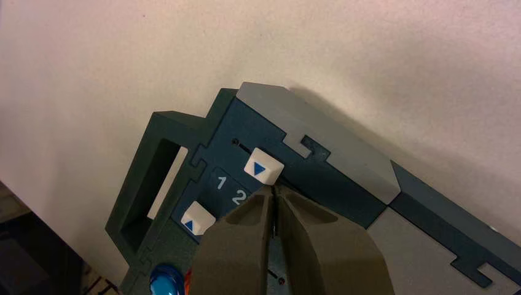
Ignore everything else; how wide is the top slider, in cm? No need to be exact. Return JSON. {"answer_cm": 2}
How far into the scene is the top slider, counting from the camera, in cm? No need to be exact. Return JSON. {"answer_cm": 14}
